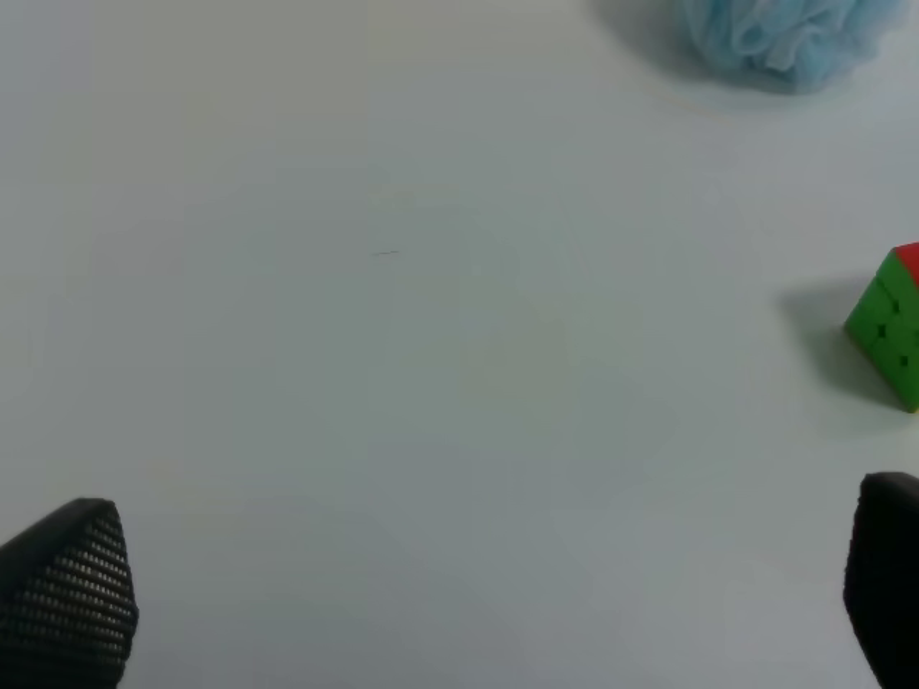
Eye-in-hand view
Question: Estimate how far the puzzle cube sits to the left or right of the gripper tips. In inches, please. Roughly is fine. Return JSON. Positive means right.
Answer: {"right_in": 8}

Question: Moving forward 20 inches along where it's aimed, does the hand stay short of the puzzle cube? Return JSON.
Answer: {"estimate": false}

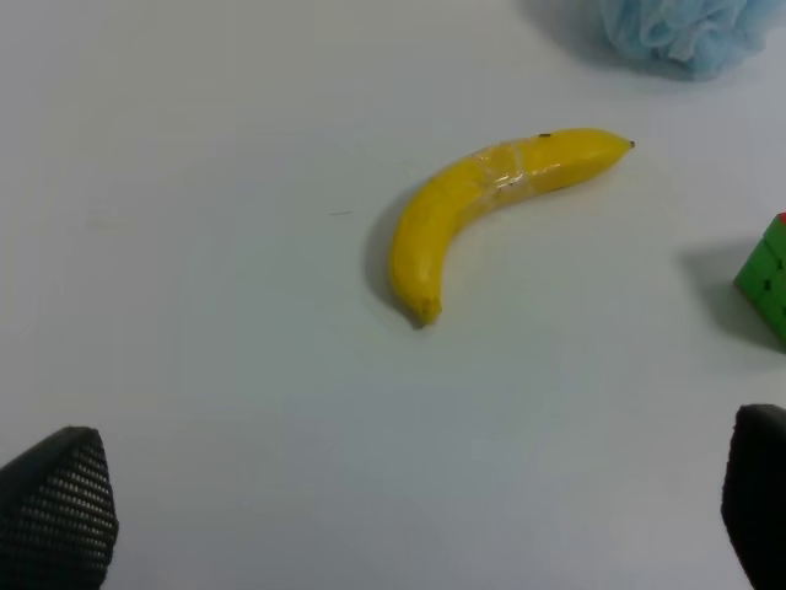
Question: Estimate how far the banana sits to the left or right of the gripper tips. In inches, please. Roughly is fine. Return JSON. Positive means right.
Answer: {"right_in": 3}

Question: Moving forward 19 inches along where it's aimed, does the hand stay short of the banana? Return JSON.
Answer: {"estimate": false}

